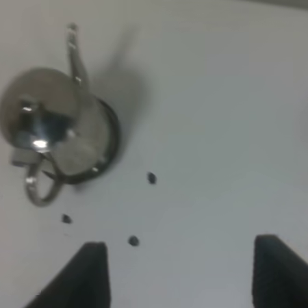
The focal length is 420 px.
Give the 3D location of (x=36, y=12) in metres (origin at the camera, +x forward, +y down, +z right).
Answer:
(0.487, -0.163, -0.136)

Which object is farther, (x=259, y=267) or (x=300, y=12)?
(x=300, y=12)

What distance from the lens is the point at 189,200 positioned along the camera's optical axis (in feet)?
1.293

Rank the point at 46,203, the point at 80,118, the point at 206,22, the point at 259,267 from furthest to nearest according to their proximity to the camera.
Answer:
the point at 206,22 → the point at 46,203 → the point at 80,118 → the point at 259,267

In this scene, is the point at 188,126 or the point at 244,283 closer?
the point at 244,283

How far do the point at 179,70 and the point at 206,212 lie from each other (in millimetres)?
149

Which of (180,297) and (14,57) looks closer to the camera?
(180,297)

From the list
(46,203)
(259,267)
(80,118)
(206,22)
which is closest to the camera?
(259,267)

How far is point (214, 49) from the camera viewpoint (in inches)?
16.87

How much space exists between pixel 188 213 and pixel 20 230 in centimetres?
17.0

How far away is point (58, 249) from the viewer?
409 mm

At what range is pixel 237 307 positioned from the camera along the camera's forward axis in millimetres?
362

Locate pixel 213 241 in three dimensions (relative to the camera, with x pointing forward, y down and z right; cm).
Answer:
(38.0, 8.0, 5.4)

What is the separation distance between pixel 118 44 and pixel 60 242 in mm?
215

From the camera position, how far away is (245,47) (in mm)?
422

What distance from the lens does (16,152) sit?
340mm

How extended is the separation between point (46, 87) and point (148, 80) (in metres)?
0.128

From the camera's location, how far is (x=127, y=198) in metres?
0.408

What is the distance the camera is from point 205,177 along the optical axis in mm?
397

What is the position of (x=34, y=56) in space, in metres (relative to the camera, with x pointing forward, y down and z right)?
(0.472, -0.109, -0.133)

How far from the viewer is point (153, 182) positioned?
0.406m

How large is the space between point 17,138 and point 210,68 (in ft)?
0.661

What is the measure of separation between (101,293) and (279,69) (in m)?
0.352
